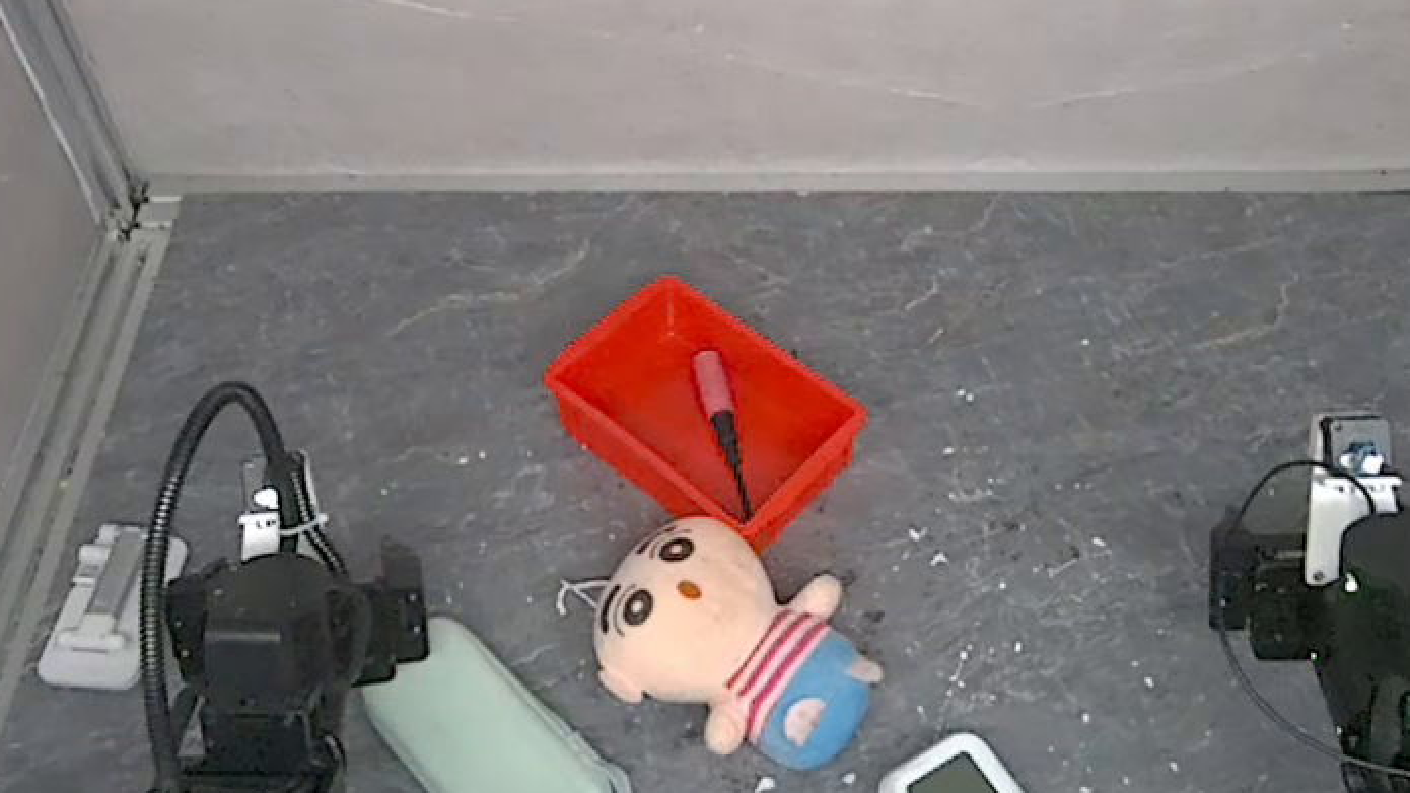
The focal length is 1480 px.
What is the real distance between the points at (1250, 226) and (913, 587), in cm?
45.4
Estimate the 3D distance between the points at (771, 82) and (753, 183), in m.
0.10
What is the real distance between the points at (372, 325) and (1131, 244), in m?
0.61
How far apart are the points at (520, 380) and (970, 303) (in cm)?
35.5
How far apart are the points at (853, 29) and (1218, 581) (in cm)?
51.9
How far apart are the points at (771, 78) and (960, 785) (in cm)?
58.2
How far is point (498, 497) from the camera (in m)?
1.04
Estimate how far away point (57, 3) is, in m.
1.13
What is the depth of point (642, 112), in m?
1.23
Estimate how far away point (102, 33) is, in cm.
115.6
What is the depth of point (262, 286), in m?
1.18
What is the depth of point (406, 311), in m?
1.16
